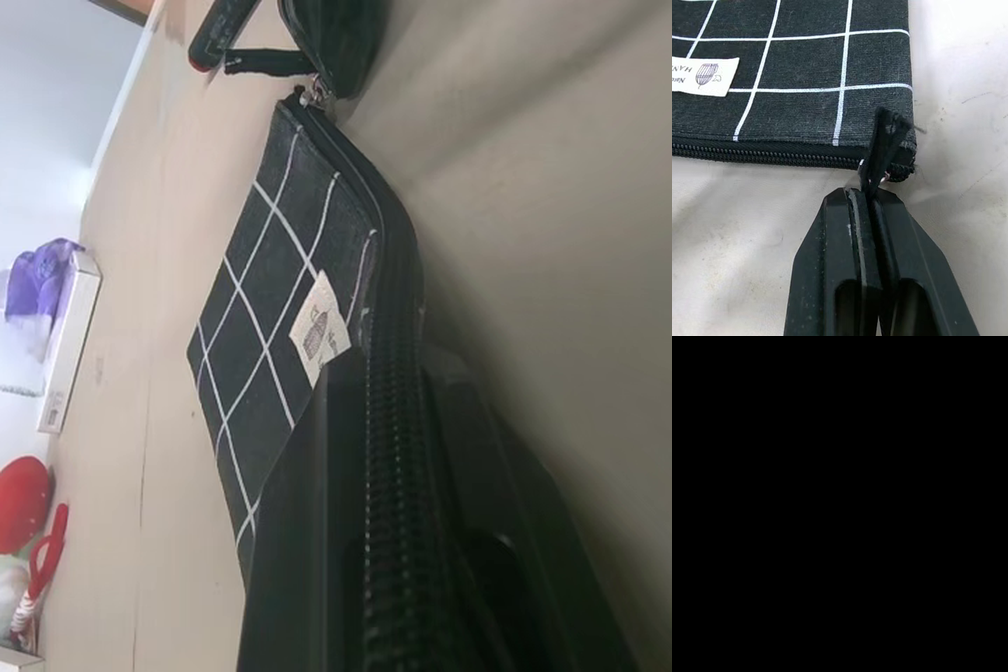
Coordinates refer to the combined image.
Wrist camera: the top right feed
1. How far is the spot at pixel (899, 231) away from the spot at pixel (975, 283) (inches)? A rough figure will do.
Estimated: 2 inches.
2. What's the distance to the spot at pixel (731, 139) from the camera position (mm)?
The spot at pixel (731, 139) sits about 115 millimeters away.
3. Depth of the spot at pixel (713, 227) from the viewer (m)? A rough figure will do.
The depth is 0.11 meters.
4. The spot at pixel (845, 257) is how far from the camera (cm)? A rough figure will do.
About 6 centimeters from the camera.
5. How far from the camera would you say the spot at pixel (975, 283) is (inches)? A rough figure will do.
Its depth is about 4 inches.
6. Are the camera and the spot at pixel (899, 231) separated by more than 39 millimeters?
yes
